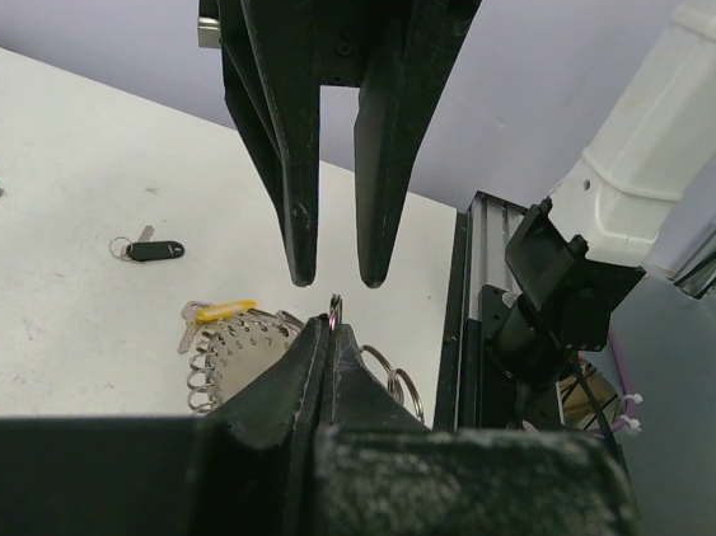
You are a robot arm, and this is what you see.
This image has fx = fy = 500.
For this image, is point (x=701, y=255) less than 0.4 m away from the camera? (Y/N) N
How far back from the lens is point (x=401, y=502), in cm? 3.0 cm
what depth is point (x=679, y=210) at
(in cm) 62.9 cm
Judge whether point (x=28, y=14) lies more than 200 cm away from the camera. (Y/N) N
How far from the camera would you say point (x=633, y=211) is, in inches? 12.4 in
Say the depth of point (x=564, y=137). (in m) 0.622 m
